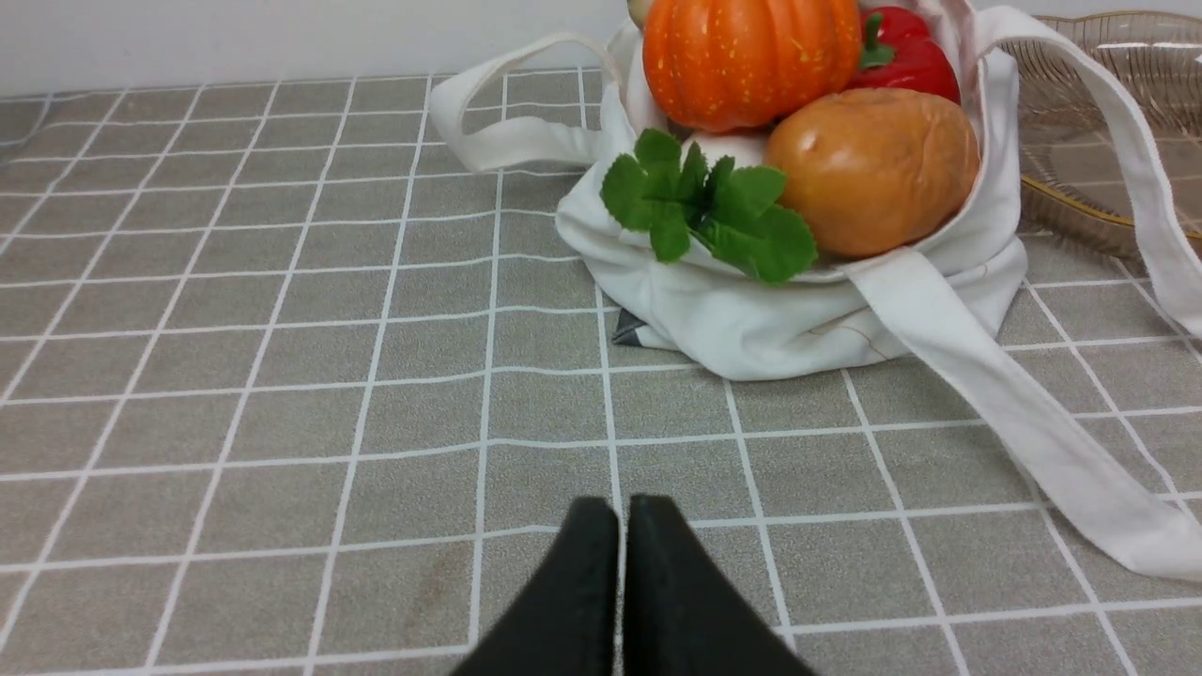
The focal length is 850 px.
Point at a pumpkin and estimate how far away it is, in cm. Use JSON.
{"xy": [751, 56], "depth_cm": 30.3}
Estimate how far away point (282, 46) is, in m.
0.54
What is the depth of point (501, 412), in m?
0.33
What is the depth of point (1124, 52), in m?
0.49
